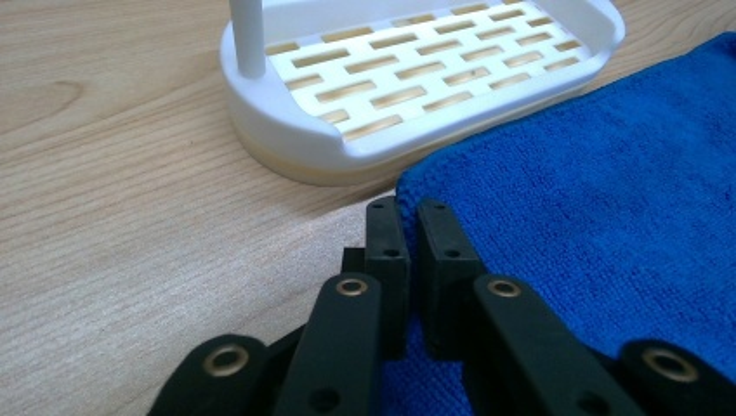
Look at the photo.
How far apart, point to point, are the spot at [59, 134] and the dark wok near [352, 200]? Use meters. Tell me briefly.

I'd need a view that shows the dark wok, and this one doesn't.

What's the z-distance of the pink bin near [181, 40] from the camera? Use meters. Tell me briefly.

I can't find the pink bin in this picture.

